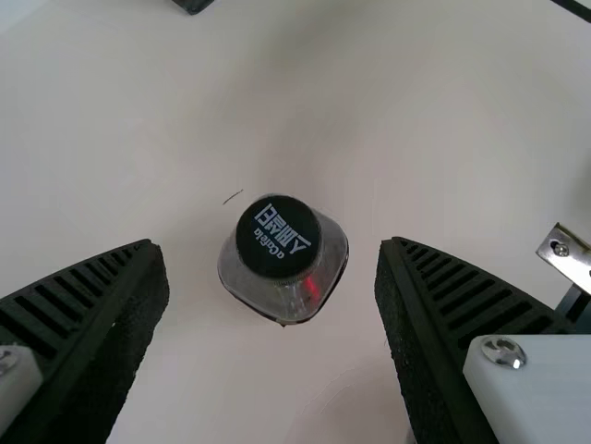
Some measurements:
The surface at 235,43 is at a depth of 15.1 in.
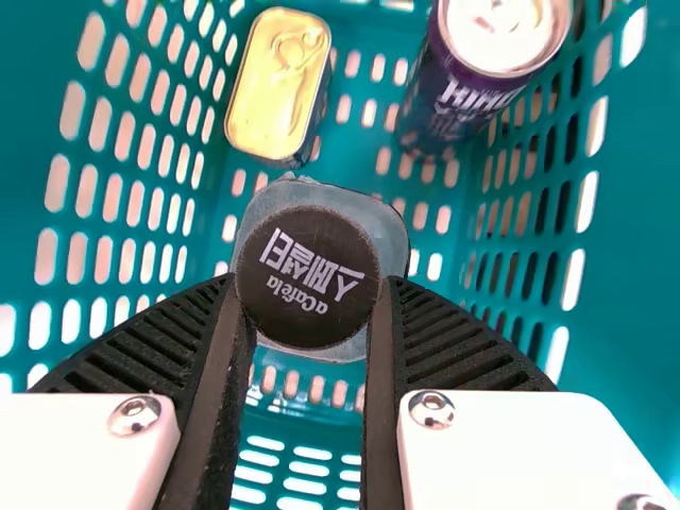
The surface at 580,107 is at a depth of 7.5 in.
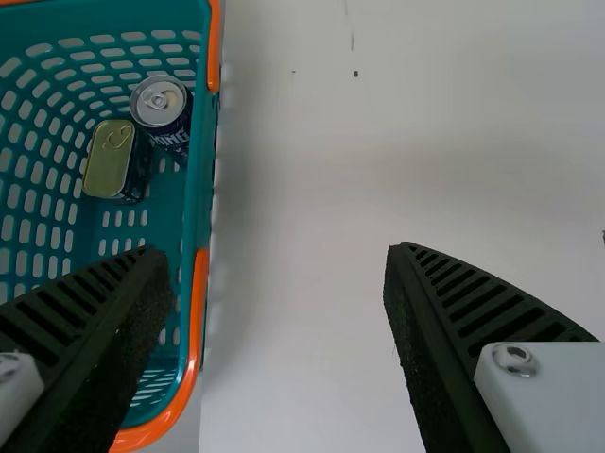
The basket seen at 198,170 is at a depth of 10.2 in.
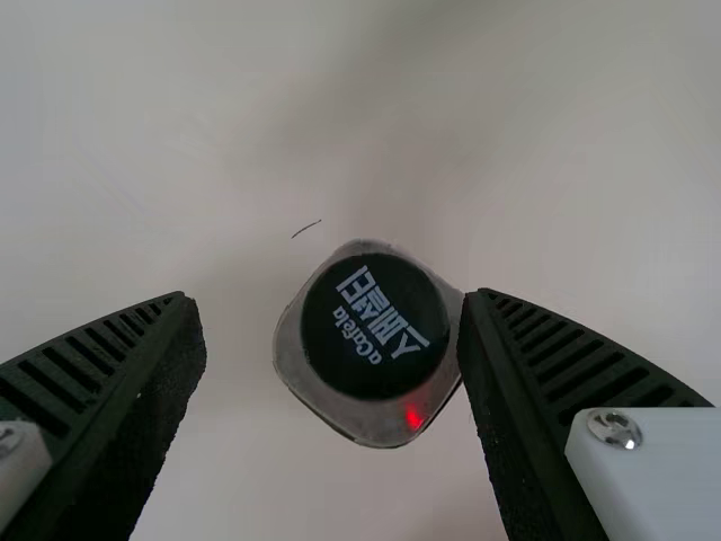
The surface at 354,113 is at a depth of 12.1 in.
